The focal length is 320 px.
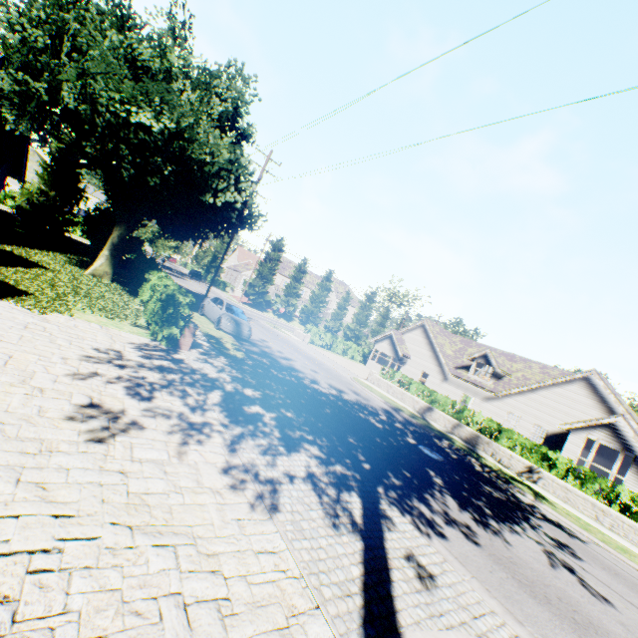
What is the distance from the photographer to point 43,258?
15469 mm

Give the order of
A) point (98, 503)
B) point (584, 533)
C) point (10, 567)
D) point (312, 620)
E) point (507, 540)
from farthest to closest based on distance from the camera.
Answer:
point (584, 533) → point (507, 540) → point (98, 503) → point (312, 620) → point (10, 567)

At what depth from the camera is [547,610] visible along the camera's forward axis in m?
5.56

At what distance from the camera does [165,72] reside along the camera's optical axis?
16344 millimetres

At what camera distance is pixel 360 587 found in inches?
163

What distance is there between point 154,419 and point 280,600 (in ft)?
12.6

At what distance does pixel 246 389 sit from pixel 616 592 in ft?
34.5

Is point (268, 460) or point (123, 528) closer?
point (123, 528)

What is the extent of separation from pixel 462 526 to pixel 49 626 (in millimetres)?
7594

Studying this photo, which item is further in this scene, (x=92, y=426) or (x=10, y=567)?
(x=92, y=426)

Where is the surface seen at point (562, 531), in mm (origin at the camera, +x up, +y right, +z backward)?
(-6865, 7861, -10289)

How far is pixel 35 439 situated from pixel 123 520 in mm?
1786

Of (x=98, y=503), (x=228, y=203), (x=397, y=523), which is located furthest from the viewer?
(x=228, y=203)

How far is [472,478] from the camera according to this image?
460 inches

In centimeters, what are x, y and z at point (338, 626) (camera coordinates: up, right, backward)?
(-339, 21, -351)

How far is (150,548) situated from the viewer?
3.43 meters

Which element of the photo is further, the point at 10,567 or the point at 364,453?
the point at 364,453

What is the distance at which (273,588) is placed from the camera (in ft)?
11.9

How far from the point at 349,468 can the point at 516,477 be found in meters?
11.8

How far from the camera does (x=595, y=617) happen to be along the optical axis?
6031mm

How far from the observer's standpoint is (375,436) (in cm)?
1137

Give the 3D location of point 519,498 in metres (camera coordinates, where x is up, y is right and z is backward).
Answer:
(-6.69, 7.46, -11.85)

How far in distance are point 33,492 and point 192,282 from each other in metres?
48.0
